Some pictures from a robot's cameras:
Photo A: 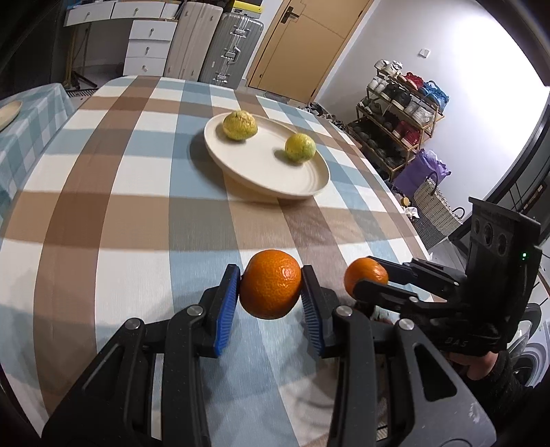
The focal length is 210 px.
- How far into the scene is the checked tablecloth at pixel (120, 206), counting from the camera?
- 7 inches
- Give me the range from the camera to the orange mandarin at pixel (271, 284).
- 4 inches
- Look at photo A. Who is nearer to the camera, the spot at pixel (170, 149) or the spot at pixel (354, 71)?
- the spot at pixel (170, 149)
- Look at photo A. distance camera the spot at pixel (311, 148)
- 12 inches
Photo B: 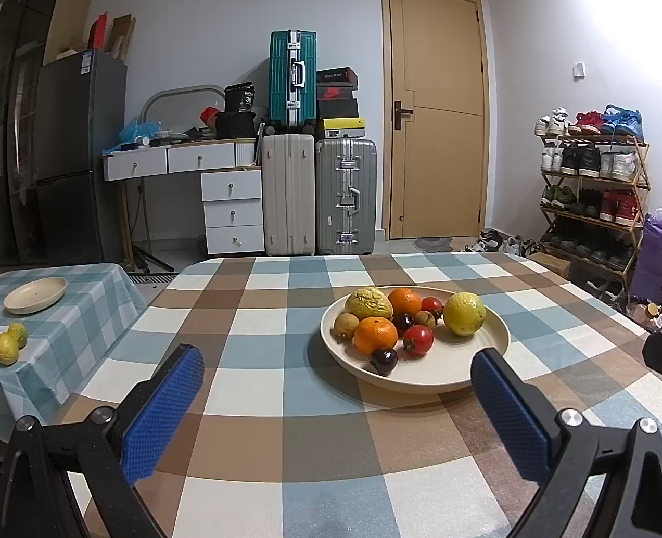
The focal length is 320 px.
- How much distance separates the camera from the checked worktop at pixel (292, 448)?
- 8 inches
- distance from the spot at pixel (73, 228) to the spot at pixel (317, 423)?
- 83 inches
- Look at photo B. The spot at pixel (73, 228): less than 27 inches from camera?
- no
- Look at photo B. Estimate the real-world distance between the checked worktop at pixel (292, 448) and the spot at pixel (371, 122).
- 92 inches
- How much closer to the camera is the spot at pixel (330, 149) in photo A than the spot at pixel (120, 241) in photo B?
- 54 inches
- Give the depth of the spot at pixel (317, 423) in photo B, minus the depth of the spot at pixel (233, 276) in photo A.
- 5 inches
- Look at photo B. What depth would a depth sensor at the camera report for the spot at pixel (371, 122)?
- 86 inches
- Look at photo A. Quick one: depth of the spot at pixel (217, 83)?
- 58 inches
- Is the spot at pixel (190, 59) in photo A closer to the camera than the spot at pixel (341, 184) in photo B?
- yes
